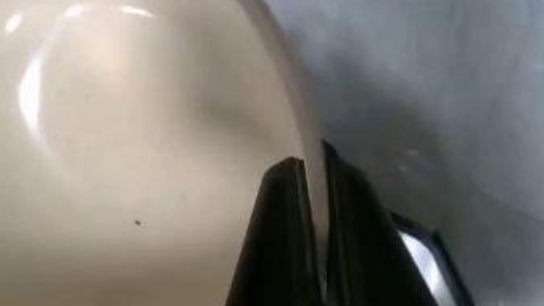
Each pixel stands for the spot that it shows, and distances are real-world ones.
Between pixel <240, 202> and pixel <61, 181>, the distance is 6.8 centimeters.
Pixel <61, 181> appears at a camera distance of 18.4 centimeters.
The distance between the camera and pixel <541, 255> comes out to 64.3 centimeters.
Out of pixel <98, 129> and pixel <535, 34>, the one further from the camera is pixel <535, 34>.
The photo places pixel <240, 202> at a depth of 16.3 centimeters.
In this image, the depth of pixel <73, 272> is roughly 17.6 centimeters.
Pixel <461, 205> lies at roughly 67.1 centimeters from the camera.
